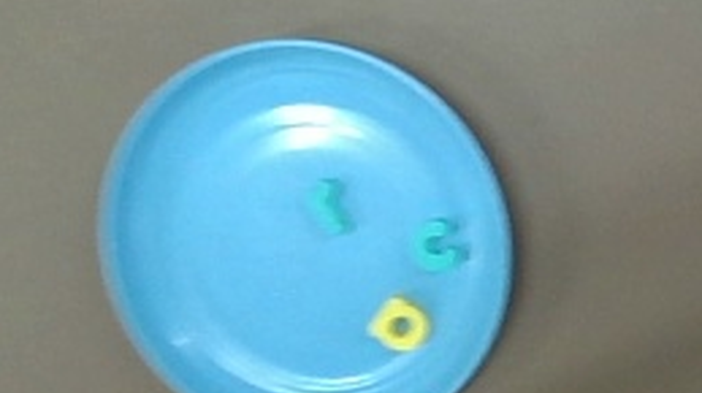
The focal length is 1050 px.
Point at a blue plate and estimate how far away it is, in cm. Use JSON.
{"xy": [307, 247], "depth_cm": 52.1}
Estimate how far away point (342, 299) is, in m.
0.53
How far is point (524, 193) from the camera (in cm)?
50.9
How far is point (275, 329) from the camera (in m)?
0.53
